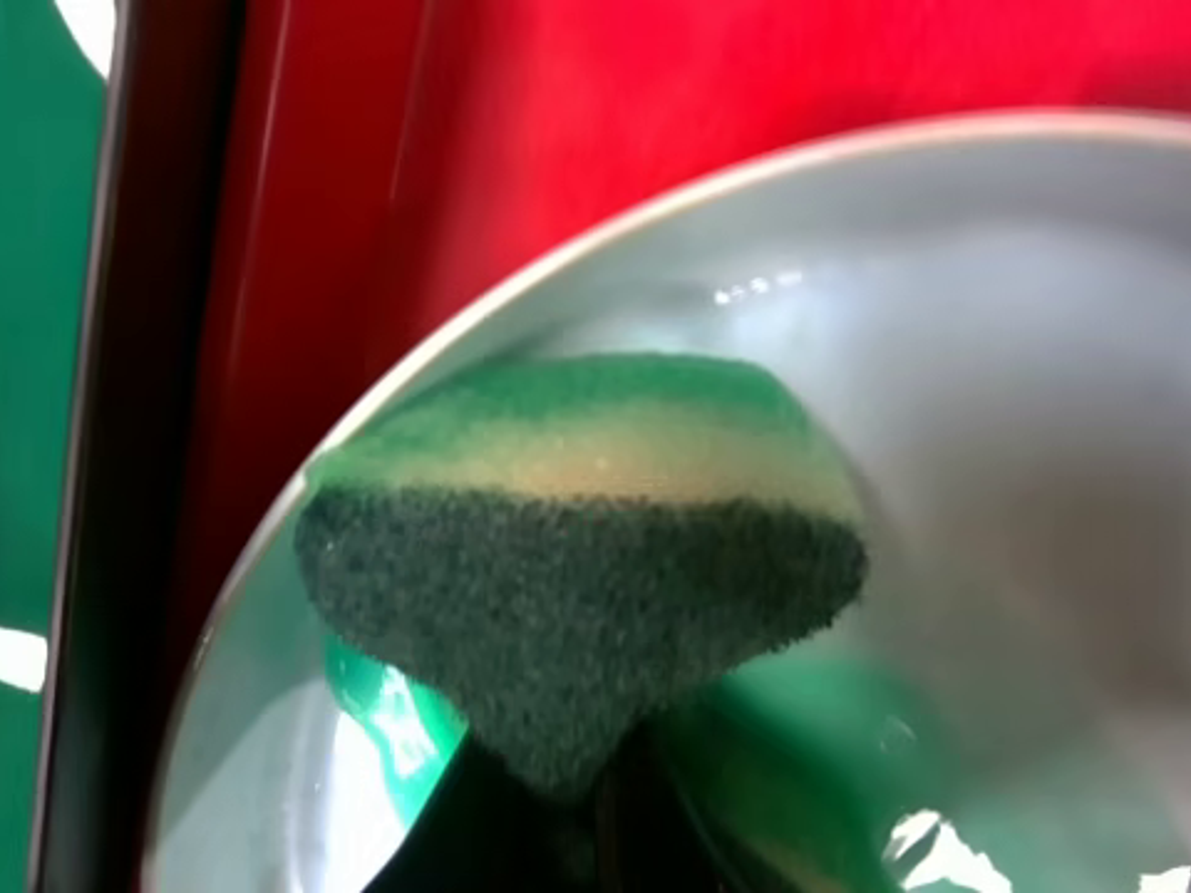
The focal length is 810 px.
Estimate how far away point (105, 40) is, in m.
0.085
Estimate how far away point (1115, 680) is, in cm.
9.6
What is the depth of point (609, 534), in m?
0.070
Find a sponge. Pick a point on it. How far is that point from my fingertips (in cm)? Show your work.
Where the fingertips would meet: at (558, 733), depth ≈ 9.5 cm
Sponge: at (576, 524), depth ≈ 7.0 cm
Forward = object depth - fingertip depth = 7.0 - 9.5 = -2.5 cm
Right of the fingertips ≈ 0.2 cm
Down from the fingertips ≈ -2.7 cm
Straight-line distance = √(forward² + right² + down²) = √((-2.5)² + 0.2² + (-2.7)²) = 3.7 cm
